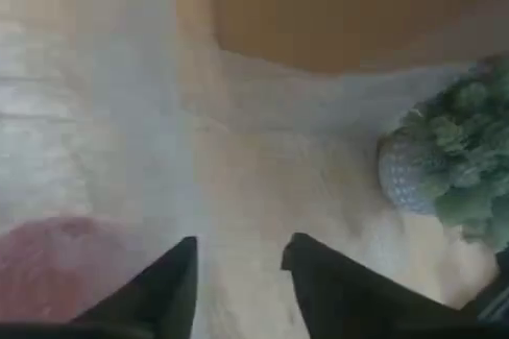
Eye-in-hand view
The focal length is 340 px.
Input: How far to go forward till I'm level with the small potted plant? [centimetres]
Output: 15.8 cm
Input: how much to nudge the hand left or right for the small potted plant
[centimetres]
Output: right by 18.6 cm
